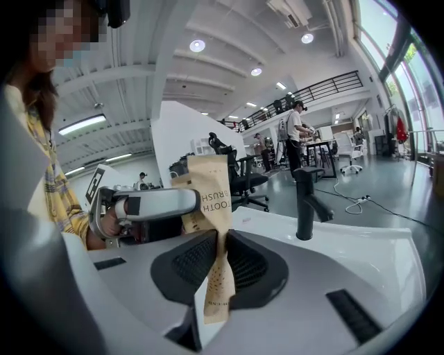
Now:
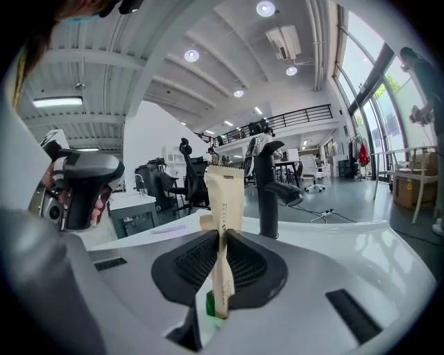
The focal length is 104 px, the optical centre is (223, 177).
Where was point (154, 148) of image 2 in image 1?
[182, 144]
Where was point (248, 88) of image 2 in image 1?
[264, 64]
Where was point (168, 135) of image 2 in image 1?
[193, 128]
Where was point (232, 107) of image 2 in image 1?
[252, 87]
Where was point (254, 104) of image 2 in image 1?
[276, 80]
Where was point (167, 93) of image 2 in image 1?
[183, 87]
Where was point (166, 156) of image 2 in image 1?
[195, 149]
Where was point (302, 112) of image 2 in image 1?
[329, 82]
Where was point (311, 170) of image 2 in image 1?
[347, 149]
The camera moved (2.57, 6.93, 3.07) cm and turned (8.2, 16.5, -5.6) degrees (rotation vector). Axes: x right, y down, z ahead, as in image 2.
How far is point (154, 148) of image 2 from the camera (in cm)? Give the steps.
In image 1: (182, 144)
Lens distortion: too large to triangulate
Depth by eye: about 282.0 cm
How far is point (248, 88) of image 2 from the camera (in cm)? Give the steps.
In image 1: (264, 64)
Lens distortion: too large to triangulate
Depth by eye: about 478.4 cm
